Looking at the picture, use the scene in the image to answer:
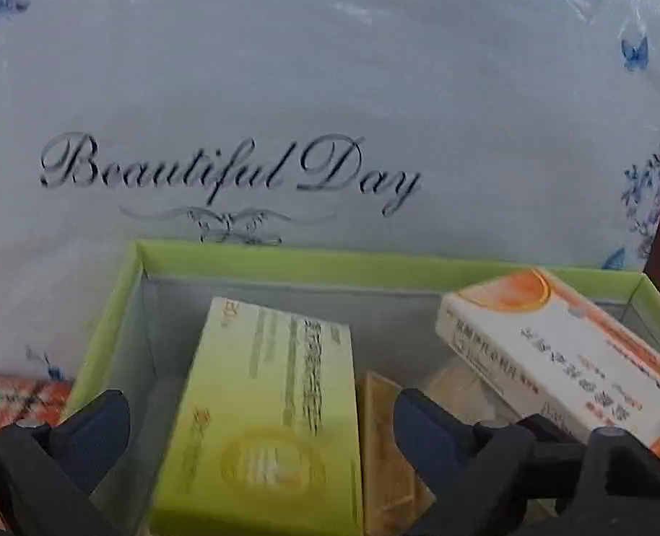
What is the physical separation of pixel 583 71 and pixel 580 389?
14.3cm

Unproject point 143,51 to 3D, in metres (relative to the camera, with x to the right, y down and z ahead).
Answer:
(-0.074, -0.089, 0.196)

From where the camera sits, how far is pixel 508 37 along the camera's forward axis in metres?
0.21

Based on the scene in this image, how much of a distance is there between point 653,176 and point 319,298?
0.639 ft

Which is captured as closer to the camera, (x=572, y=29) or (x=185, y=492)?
(x=185, y=492)

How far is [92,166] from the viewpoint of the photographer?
0.22 meters

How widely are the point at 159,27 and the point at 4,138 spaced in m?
0.09

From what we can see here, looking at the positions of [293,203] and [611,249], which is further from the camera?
[611,249]

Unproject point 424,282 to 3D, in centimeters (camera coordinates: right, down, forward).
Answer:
(4.6, 0.7, 26.0)

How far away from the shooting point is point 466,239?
0.26 meters

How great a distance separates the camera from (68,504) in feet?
0.22

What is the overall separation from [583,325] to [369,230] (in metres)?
0.11

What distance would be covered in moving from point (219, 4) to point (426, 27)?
8.5cm

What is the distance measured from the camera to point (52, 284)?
0.25 metres

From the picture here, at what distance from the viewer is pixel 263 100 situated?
214mm

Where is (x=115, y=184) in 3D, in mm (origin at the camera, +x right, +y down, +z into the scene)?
(-96, -38, 225)

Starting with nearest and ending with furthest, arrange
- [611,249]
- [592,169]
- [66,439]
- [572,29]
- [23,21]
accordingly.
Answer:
1. [66,439]
2. [23,21]
3. [572,29]
4. [592,169]
5. [611,249]

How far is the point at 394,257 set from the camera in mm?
254

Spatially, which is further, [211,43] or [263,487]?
[211,43]

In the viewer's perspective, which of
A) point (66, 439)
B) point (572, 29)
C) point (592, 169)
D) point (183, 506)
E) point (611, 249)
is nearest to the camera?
point (66, 439)

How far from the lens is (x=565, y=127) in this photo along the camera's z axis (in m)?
0.23

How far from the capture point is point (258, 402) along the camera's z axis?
0.647 feet

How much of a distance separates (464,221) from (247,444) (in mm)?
146
